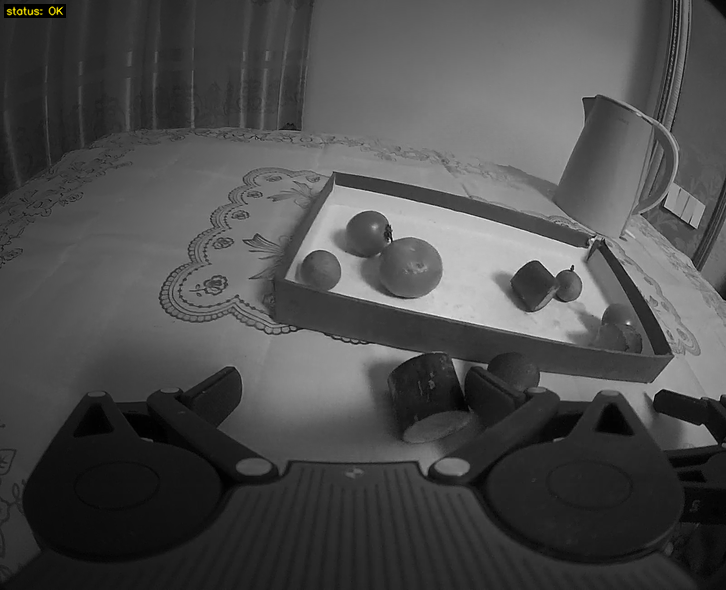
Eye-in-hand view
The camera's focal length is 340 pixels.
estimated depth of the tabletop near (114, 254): 23 cm
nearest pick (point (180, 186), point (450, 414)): point (450, 414)
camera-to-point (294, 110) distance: 119 cm
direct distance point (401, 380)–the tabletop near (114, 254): 24 cm
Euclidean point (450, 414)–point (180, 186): 36 cm
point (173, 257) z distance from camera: 24 cm
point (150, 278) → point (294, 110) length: 120 cm
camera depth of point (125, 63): 53 cm
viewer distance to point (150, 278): 22 cm
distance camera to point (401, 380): 15 cm
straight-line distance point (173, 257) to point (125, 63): 71 cm
